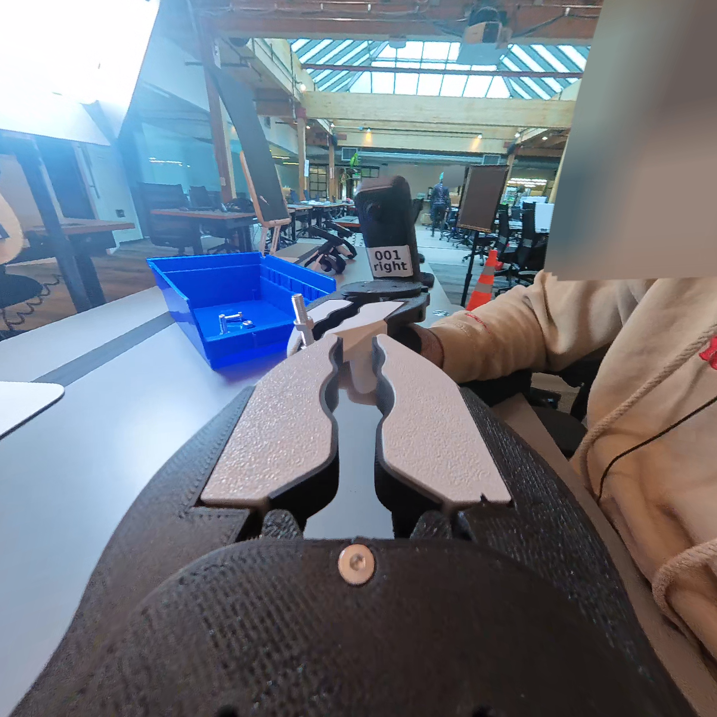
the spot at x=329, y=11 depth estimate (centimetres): 368.3
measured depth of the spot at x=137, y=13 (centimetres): 39.1
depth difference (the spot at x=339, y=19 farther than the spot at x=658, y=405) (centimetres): 351.8
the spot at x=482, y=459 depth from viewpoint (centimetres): 7.3
